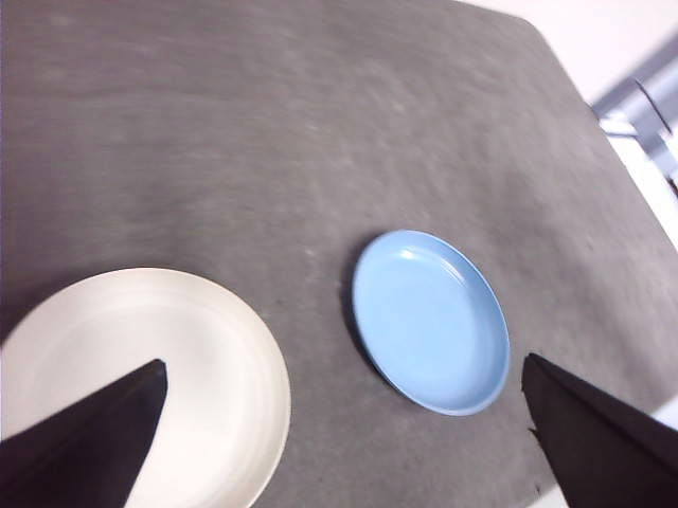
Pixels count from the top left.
Operator: After a 40 cm push forward along its pointing axis, is the end effector still shy of the white plate @ (217, 447)? Answer yes or no.
Robot: no
Operator: After a 23 cm push forward along its pointing axis, is the end effector still shy of the blue plate @ (431, 325)? Answer yes or no.
Robot: yes
Operator: Gripper vs the white plate @ (217, 447) in the camera picture: move up or move down to point straight at it?
Robot: down
Operator: Should you shift left or right to be lined up with the blue plate @ (431, 325)?
Robot: right
Operator: Should you shift left or right to be lined up with the white plate @ (217, 447)?
Robot: left
